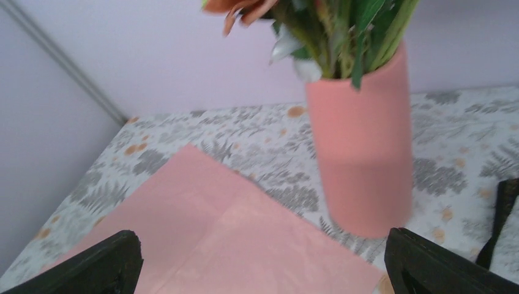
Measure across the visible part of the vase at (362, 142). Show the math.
Physical size ≈ 9.8 cm
Opposite edges: (315, 146), (411, 139)
Apparent size = sqrt((411 - 315)^2 + (146 - 139)^2) = 96 px
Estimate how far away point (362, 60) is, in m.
0.20
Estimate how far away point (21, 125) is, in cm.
66.3
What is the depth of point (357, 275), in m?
0.36
